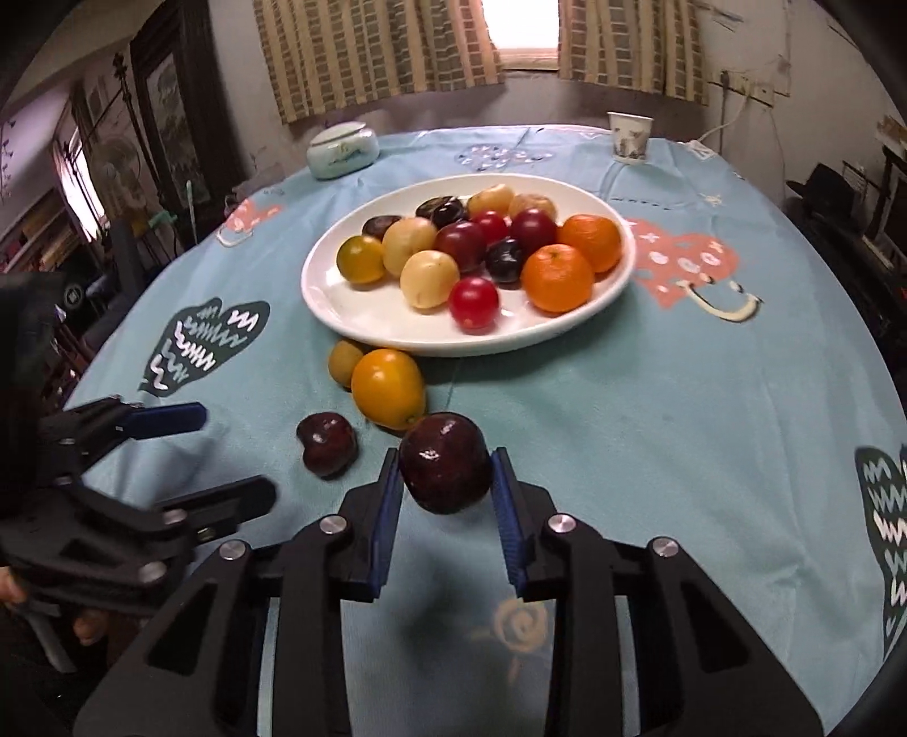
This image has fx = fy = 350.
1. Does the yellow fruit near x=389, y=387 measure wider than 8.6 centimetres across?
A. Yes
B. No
B
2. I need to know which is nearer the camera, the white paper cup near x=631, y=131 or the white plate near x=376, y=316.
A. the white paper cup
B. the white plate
B
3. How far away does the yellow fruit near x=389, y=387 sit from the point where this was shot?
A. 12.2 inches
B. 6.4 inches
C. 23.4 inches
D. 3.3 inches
B
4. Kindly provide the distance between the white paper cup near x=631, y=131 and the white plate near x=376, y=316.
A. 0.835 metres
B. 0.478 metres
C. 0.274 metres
B
